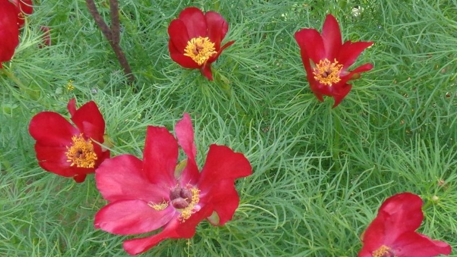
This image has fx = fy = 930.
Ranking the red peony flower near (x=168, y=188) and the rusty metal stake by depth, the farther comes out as the rusty metal stake.
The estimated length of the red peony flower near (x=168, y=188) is 100mm.
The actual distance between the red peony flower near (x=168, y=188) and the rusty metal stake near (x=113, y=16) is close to 170mm.
